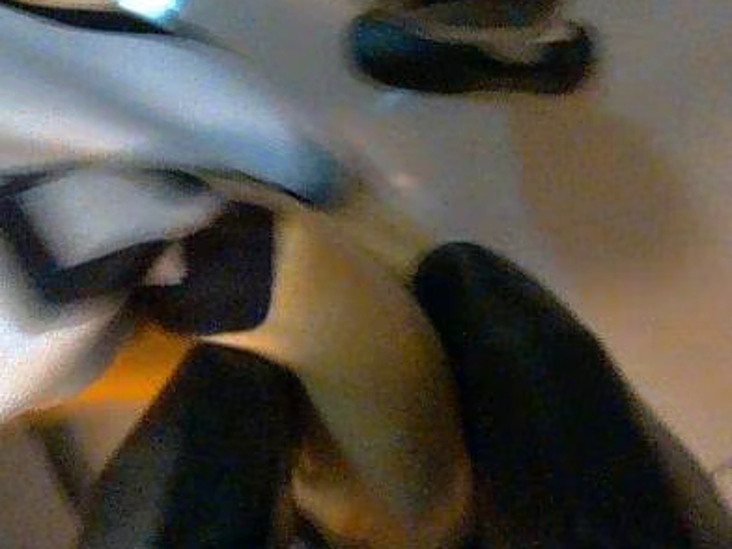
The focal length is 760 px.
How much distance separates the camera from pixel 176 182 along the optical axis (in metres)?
0.083

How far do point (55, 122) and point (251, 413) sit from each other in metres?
0.044

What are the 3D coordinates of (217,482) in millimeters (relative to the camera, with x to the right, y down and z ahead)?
(-13, 18, 66)

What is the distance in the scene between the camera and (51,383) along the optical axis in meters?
0.084

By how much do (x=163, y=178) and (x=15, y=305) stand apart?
2.1 centimetres

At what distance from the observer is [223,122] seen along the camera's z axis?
0.320 ft

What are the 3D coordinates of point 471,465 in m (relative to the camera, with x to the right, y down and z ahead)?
(0.011, 0.019, 0.080)

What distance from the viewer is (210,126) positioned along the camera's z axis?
0.096 meters

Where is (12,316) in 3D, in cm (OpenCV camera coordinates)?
(-3.8, 0.5, 8.1)

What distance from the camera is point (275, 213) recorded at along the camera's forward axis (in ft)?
0.265

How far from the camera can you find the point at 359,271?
8.2 cm

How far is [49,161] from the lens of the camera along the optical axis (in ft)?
0.285

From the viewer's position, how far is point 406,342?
8.1cm

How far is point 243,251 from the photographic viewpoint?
0.078m

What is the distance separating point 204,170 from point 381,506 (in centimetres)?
4.2

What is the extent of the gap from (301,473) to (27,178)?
1.78 inches

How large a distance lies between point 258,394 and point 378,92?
0.520 m

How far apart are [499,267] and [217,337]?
3.2cm
